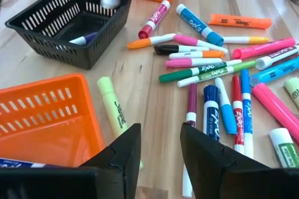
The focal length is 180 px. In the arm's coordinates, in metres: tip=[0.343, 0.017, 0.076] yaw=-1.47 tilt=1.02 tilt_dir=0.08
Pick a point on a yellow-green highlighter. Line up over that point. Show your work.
Yellow-green highlighter: pixel (113, 108)
Spot straight below the gripper: (153, 174)
Error right in the image ≈ -0.044 m
Error up in the image ≈ 0.064 m
Image right, in the arm's axes = (cos(yaw), sin(yaw)) = (cos(-1.47), sin(-1.47)) = (0.101, -0.995)
Image up, in the arm's axes = (-sin(yaw), cos(yaw)) = (0.995, 0.101)
Move = error right · image right + error up · image up = -0.044 · (0.101, -0.995) + 0.064 · (0.995, 0.101) = (0.059, 0.050) m
New position = tip + move = (0.343, 0.017) + (0.059, 0.050) = (0.402, 0.067) m
Length of the move = √(0.059² + 0.050²) = 0.077 m
Lined up before moving (within 0.02 m)? 0.077 ≥ 0.02, so no
